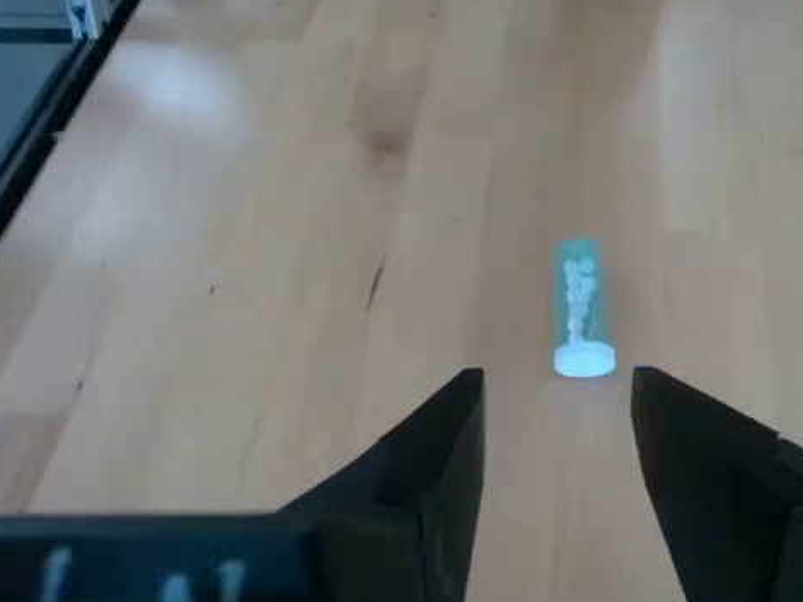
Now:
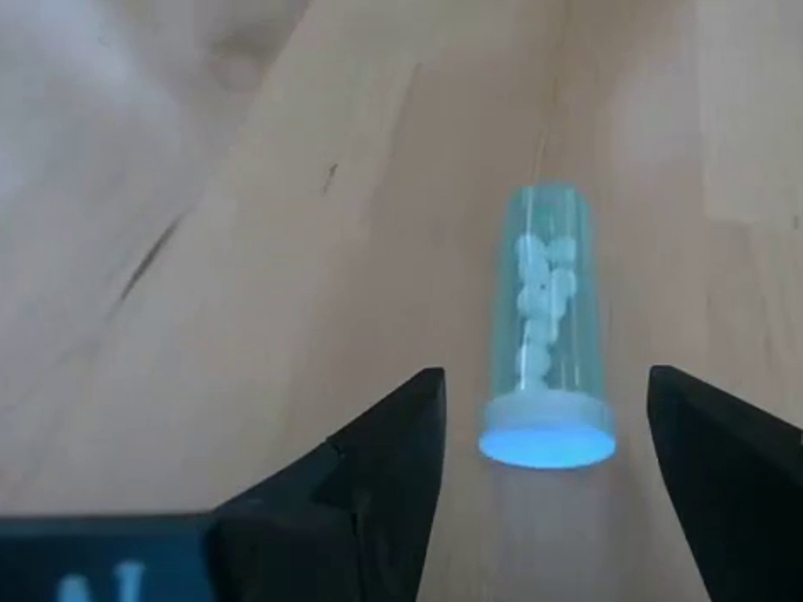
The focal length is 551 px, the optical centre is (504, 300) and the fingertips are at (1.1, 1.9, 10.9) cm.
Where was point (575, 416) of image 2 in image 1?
[597, 354]
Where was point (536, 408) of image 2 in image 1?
[580, 351]
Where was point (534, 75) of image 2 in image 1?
[563, 144]
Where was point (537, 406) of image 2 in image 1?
[579, 348]
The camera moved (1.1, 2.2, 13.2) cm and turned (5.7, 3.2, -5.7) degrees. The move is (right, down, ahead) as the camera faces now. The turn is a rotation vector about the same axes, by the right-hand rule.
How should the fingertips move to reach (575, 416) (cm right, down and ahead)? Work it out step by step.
In image 1: (597, 354)
Lens distortion: small, but the point shifts too little to triangulate reliably
Estimated depth ≈ 9.8 cm
Right of the camera = (x − centre x) × depth / focal length = (575 − 504) × 9.8 / 551 = 1.3 cm
Down from the camera = (y − centre y) × depth / focal length = (416 − 300) × 9.8 / 551 = 2.1 cm
From the fingertips = (right, down, depth) − fingertips = (1.3, 2.1, 9.8) − (1.1, 1.9, 10.9) = (0.2, 0.2, -1.1) cm
Between the fingers? yes
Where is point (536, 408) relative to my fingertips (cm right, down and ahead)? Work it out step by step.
In image 1: (580, 351)
Lens distortion: small, but the point shifts too little to triangulate reliably
Estimated depth ≈ 9.8 cm
Right of the camera = (x − centre x) × depth / focal length = (536 − 504) × 9.8 / 551 = 0.6 cm
Down from the camera = (y − centre y) × depth / focal length = (408 − 300) × 9.8 / 551 = 1.9 cm
From the fingertips = (right, down, depth) − fingertips = (0.6, 1.9, 9.8) − (1.1, 1.9, 10.9) = (-0.5, 0.0, -1.1) cm
Between the fingers? yes
